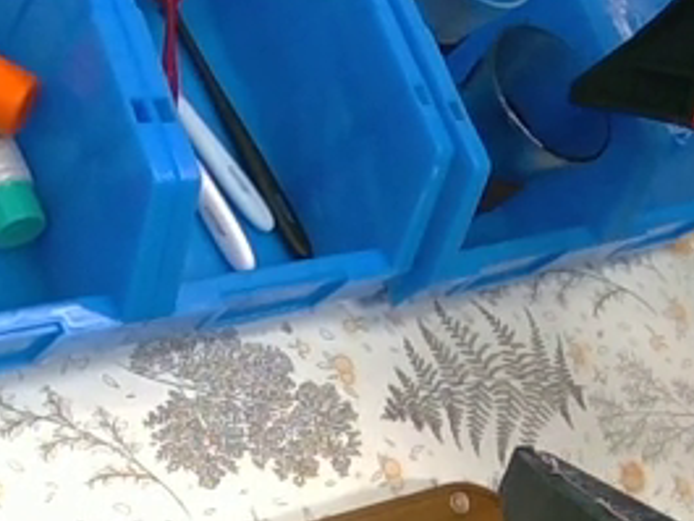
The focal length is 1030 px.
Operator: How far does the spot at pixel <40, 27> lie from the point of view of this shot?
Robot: 43.5cm
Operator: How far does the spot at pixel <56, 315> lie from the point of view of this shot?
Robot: 39.6cm
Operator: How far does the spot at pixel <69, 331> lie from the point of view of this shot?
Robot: 39.9cm
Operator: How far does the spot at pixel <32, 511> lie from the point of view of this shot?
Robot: 41.4cm
